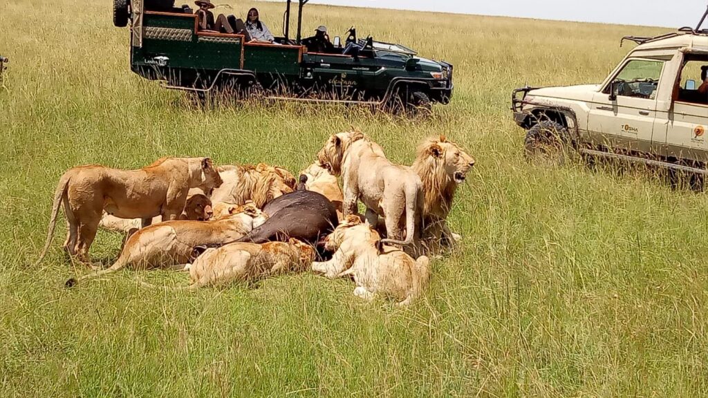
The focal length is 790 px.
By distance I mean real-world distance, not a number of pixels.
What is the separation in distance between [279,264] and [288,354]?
58.0 inches

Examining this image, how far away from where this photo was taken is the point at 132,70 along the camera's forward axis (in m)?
11.8

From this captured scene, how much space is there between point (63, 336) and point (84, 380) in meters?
0.57

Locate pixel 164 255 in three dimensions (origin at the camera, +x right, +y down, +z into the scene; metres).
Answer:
(-1.37, 0.41, 5.69)

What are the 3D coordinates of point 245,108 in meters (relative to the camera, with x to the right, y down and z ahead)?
(-1.57, -1.32, 11.42)

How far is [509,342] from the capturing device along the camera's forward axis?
4.30 metres

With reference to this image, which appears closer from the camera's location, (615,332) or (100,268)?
(615,332)

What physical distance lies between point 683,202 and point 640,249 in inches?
72.7

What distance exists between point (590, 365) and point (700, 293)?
1226 mm

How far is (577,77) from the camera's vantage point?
1836cm

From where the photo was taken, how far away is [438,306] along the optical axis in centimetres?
491

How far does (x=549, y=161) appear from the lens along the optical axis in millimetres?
9070

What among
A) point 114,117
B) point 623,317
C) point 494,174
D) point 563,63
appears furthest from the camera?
point 563,63

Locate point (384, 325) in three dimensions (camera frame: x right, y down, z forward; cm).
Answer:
(18, 73, 455)

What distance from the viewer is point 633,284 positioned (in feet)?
16.9

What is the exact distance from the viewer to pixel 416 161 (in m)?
6.30

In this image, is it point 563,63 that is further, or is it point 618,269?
point 563,63

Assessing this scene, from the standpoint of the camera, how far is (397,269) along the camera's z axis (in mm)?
5203

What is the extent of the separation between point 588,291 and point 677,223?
1.99 m

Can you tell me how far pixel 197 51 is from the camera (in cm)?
1177

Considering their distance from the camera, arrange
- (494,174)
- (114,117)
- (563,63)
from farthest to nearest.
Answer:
(563,63), (114,117), (494,174)

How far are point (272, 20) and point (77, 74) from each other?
59.0 feet
